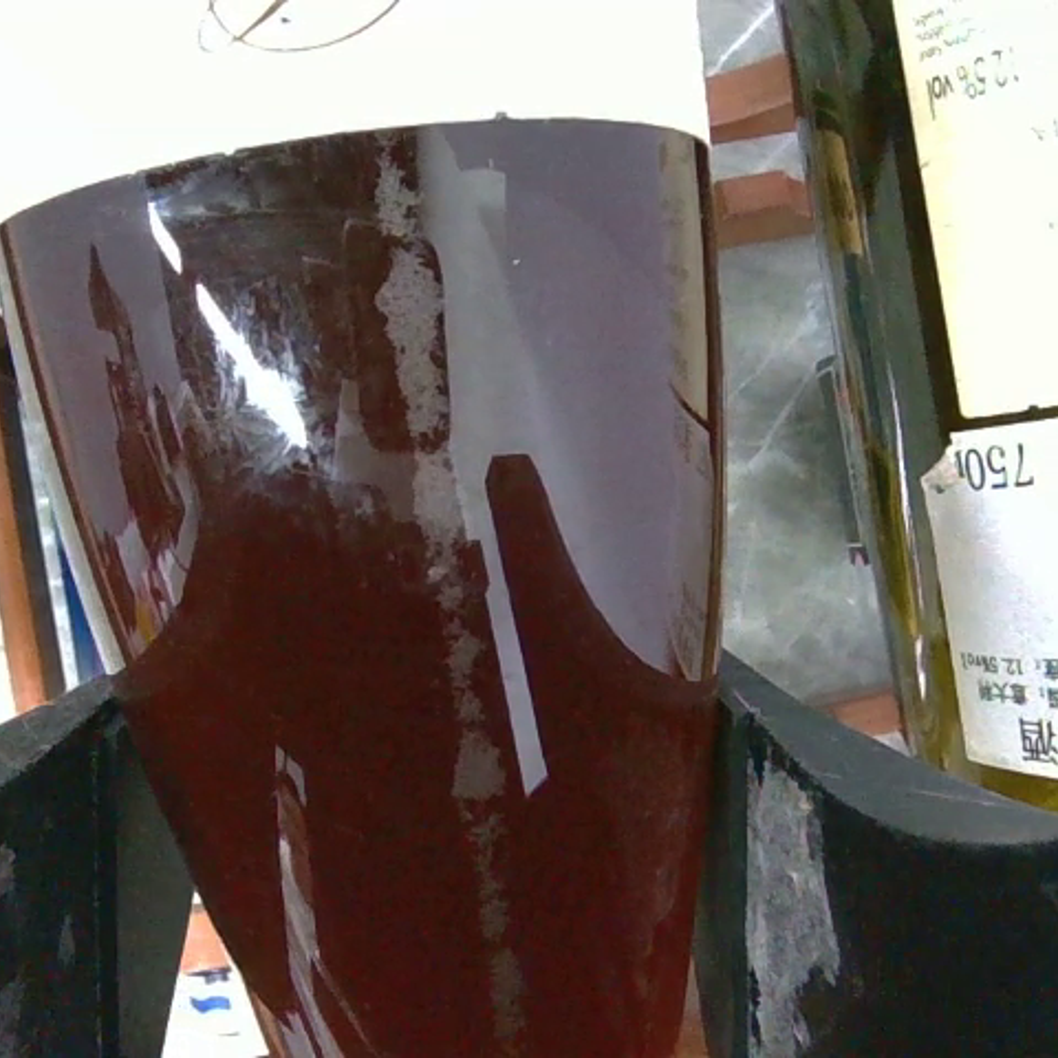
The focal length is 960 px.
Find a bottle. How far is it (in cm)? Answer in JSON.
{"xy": [349, 225], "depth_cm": 7.4}
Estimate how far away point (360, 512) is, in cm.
7.8
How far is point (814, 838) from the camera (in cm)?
8.0
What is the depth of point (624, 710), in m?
0.091
